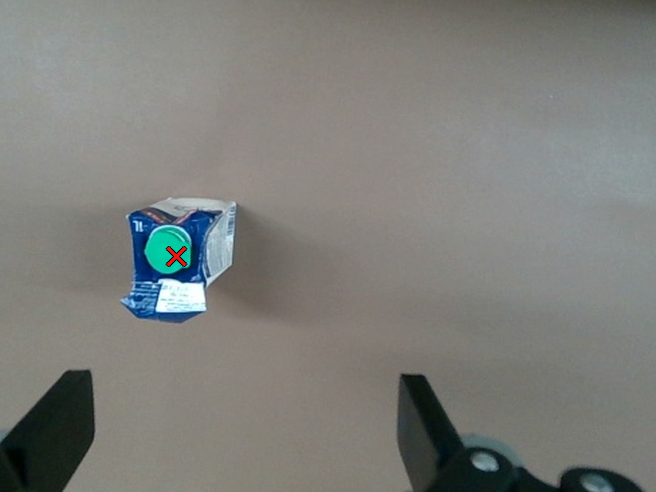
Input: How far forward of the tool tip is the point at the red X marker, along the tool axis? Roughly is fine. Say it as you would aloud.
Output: Two hundred three millimetres
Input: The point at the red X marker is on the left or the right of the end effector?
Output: Left
